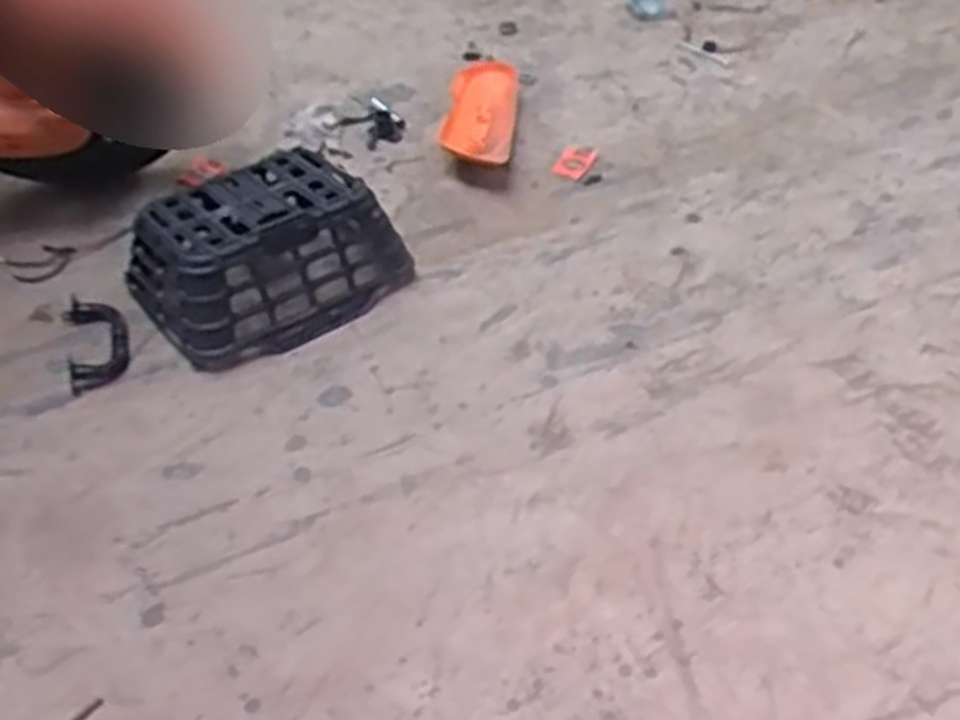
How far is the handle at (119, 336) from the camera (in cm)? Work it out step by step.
Opposite edges: (73, 296), (83, 393)
Real span ≈ 11.7 cm
Apparent span = √((83 - 73)² + (393 - 296)²) = 98 px
Focal length ≈ 1030 px
Depth = focal length · real span / apparent span = 1030 · 11.7 / 98 = 123.0 cm
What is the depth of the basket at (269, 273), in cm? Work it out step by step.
Opposite edges: (143, 311), (382, 206)
Real span ≈ 32.8 cm
Apparent span = √((382 - 143)² + (311 - 206)²) = 261 px
Depth = focal length · real span / apparent span = 1030 · 32.8 / 261 = 129.4 cm
